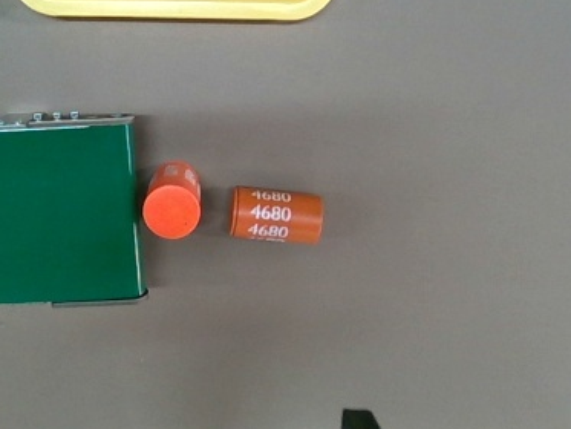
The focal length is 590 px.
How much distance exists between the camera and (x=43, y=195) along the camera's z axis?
45.9cm

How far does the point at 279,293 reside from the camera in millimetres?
595

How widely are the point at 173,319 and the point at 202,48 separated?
265 millimetres

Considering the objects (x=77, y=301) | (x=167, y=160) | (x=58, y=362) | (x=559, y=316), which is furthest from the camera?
(x=559, y=316)

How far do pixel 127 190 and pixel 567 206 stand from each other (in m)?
0.420

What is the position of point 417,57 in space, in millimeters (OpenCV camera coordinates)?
(114, -139, 538)

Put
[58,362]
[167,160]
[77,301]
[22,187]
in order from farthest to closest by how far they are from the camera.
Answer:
[58,362] > [167,160] > [77,301] > [22,187]

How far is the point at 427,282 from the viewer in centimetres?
61.3

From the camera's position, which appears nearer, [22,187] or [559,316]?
[22,187]

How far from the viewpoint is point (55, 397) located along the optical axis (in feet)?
1.964

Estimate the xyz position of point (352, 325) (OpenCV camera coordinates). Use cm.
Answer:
(6.7, 11.3, 61.8)

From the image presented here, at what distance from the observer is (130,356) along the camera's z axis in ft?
1.953

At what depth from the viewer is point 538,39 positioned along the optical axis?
1.798 ft

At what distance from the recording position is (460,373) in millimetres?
654

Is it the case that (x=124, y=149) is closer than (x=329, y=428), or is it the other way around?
(x=124, y=149)

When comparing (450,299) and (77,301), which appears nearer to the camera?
(77,301)

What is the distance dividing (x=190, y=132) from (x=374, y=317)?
0.265m

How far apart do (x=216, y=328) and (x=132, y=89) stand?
0.251m

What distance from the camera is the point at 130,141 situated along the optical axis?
1.520 ft

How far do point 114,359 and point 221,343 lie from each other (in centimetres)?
11.1

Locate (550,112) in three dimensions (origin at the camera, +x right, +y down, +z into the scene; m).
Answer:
(0.240, -0.093, 0.572)

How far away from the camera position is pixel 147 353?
23.48 inches

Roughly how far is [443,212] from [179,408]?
336 mm
